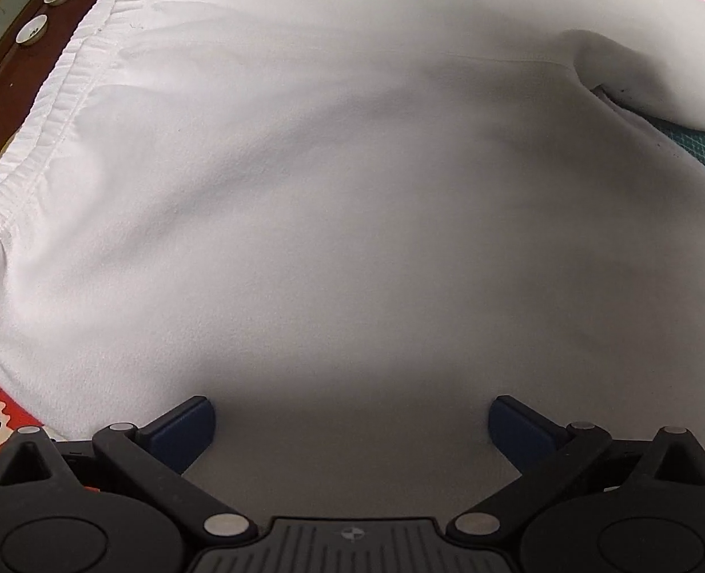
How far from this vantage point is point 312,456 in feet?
0.465

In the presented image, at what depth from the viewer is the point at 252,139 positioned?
0.173 m

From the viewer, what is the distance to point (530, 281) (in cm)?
15.7

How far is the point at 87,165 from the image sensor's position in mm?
171

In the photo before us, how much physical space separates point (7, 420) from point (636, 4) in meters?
0.484

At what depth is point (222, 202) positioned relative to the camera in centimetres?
16.7

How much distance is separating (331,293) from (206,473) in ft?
0.271

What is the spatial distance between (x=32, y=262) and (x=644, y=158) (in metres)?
0.302

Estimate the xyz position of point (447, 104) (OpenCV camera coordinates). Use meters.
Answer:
(0.043, -0.082, 0.176)

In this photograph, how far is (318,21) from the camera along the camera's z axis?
0.187 metres

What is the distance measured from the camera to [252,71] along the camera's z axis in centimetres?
18.1

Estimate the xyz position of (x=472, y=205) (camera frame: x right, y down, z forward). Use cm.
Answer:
(4.9, -3.3, 16.6)

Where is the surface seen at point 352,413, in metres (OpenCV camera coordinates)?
(0.000, 0.045, 0.146)

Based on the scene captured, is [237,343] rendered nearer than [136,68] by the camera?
Yes

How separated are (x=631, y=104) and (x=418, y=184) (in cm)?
14.3

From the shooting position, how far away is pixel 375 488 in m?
0.139

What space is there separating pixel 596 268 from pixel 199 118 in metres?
0.187

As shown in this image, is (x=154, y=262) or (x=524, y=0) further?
(x=524, y=0)

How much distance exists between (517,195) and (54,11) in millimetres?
1572

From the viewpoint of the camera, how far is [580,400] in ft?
0.475
